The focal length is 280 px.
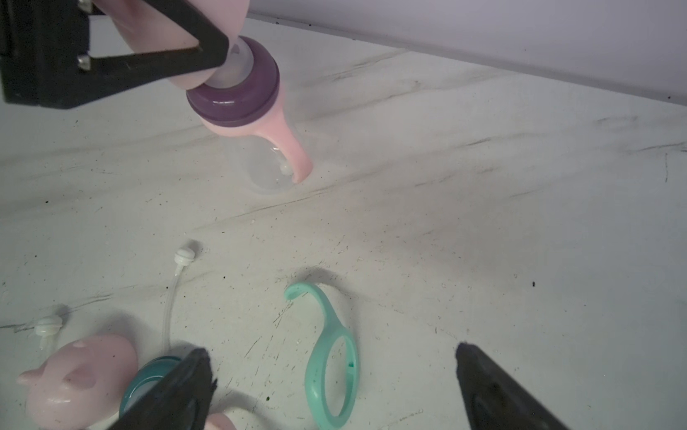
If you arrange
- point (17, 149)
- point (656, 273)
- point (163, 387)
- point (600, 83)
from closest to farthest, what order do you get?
point (163, 387)
point (656, 273)
point (17, 149)
point (600, 83)

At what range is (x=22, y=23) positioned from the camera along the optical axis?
8.5 cm

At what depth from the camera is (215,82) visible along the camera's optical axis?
178mm

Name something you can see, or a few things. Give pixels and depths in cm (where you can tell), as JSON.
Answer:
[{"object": "loose mint handle ring", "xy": [335, 373]}, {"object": "purple collar", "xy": [239, 90], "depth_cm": 18.1}, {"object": "clear baby bottle", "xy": [270, 166]}]

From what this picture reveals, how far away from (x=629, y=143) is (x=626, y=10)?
0.451ft

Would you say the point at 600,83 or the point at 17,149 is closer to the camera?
the point at 17,149

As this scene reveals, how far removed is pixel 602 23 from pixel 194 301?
540 millimetres

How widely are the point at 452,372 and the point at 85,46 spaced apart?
32.2 centimetres

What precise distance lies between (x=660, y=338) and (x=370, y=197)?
294mm

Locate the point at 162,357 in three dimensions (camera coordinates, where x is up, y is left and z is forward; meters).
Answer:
(-0.120, 0.164, 0.251)

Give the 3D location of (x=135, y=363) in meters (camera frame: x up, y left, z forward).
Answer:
(-0.129, 0.194, 0.257)

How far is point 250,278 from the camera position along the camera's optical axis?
28.6 cm

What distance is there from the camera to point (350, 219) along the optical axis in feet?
1.005

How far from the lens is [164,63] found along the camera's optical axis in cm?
13.0

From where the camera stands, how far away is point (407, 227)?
30.5 cm

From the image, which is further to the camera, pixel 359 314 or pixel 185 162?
pixel 185 162

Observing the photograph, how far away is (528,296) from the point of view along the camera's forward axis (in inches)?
11.23

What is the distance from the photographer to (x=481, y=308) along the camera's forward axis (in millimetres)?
281
